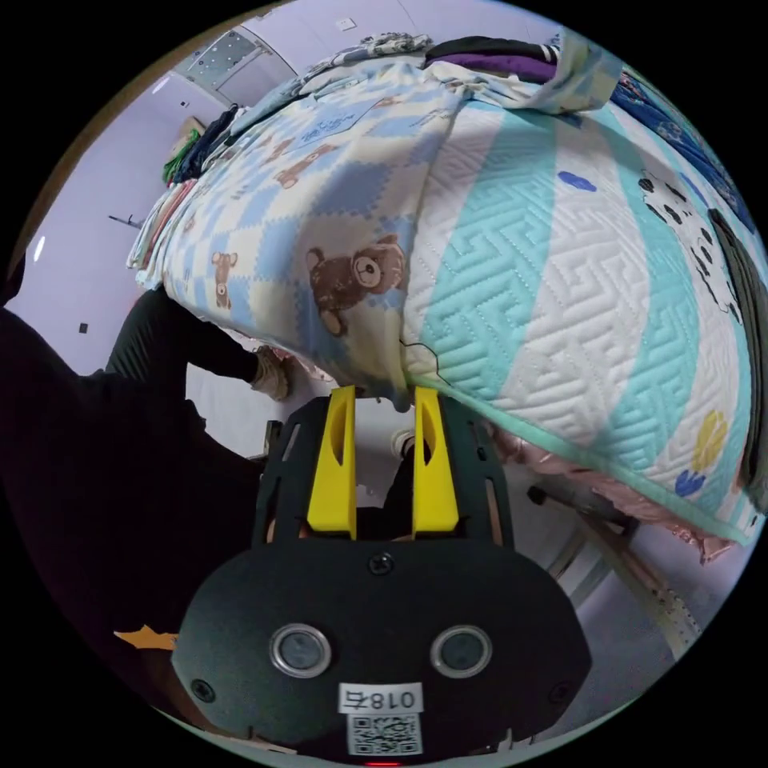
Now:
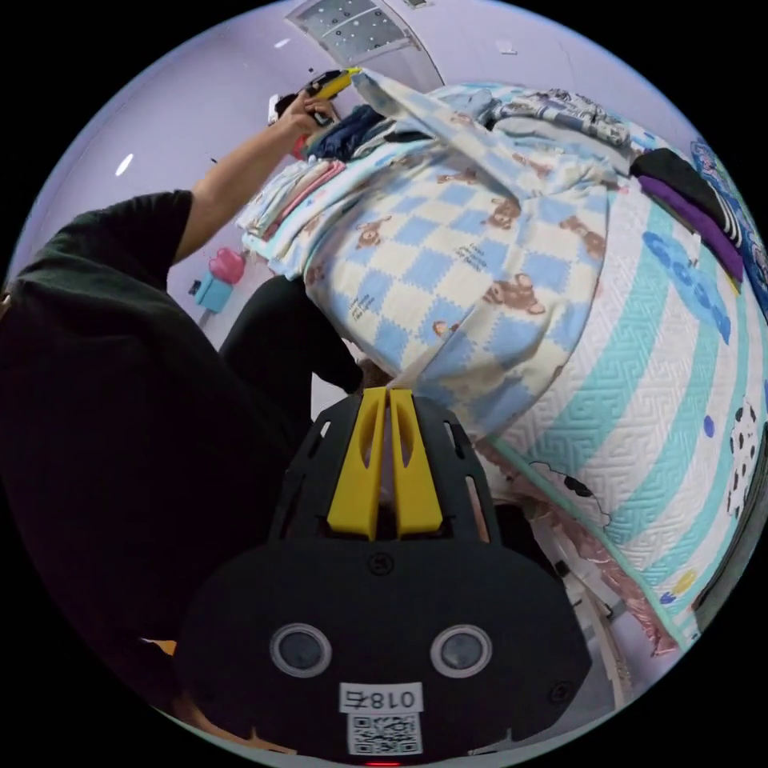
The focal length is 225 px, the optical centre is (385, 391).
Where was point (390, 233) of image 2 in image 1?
[200, 215]
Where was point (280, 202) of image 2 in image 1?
[148, 232]
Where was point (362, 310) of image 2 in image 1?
[185, 282]
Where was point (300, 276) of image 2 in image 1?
[161, 283]
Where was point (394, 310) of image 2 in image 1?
[196, 268]
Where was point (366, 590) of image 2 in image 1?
on the gripper
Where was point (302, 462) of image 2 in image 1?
on the gripper
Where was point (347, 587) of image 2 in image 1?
on the gripper
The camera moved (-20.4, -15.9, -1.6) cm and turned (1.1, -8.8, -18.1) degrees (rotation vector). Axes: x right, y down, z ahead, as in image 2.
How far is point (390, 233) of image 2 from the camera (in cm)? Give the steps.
Match in image 1: (200, 215)
Lens distortion: too large to triangulate
Estimated depth ≈ 33.7 cm
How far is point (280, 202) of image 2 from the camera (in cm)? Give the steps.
Match in image 1: (148, 232)
Lens distortion: too large to triangulate
Estimated depth ≈ 48.6 cm
